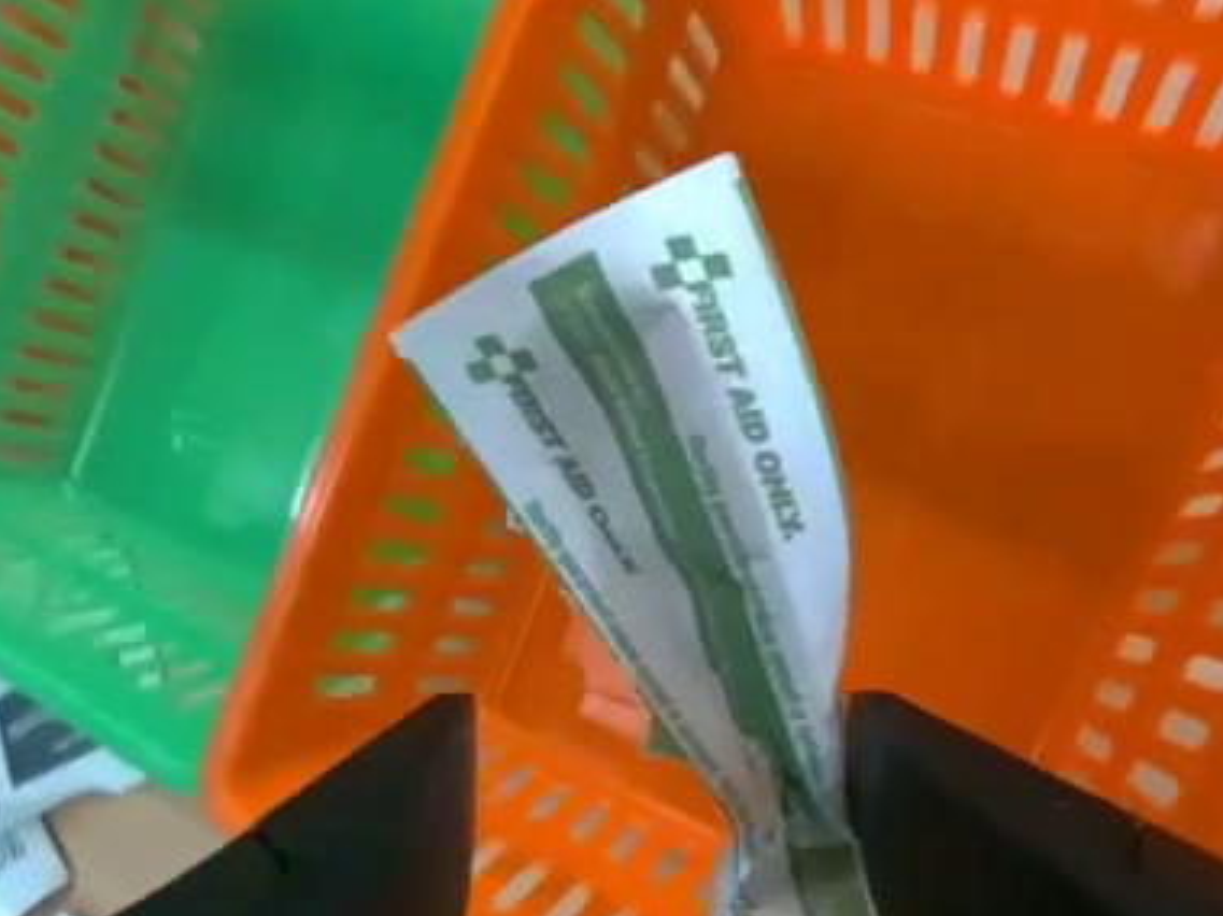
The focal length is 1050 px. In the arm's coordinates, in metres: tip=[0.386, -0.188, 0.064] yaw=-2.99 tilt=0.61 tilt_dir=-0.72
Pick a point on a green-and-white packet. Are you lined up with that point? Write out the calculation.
Green-and-white packet: at (672, 456)
Going straight down, the gripper lands at: (677, 734)
Gap right in the picture ≈ 0.005 m
Gap up in the picture ≈ 0.027 m
Picture right, in the arm's axes = (cos(yaw), sin(yaw)) = (cos(-2.99), sin(-2.99)) = (-0.989, -0.151)
Picture up, in the arm's axes = (-sin(yaw), cos(yaw)) = (0.151, -0.989)
Move = gap right · picture right + gap up · picture up = 0.005 · (-0.989, -0.151) + 0.027 · (0.151, -0.989) = (-0.001, -0.027) m
New position = tip + move = (0.386, -0.188) + (-0.001, -0.027) = (0.385, -0.215) m
Length of the move = √((-0.001)² + (-0.027)²) = 0.027 m
Lined up (within 0.02 m)? 0.027 ≥ 0.02, so no
